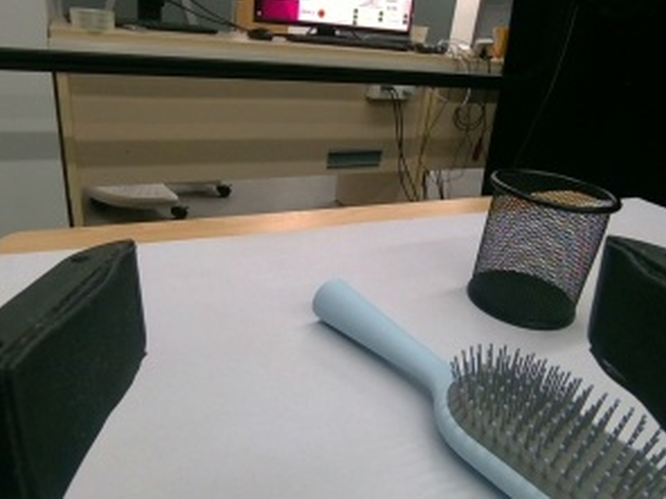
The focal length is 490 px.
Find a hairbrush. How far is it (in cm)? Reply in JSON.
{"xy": [525, 423], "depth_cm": 22.0}
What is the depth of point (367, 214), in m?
0.599
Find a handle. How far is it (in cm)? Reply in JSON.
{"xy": [345, 311], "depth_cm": 31.6}
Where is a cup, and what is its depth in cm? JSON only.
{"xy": [547, 214], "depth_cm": 32.6}
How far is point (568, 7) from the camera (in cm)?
126.0
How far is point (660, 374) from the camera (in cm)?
7.7
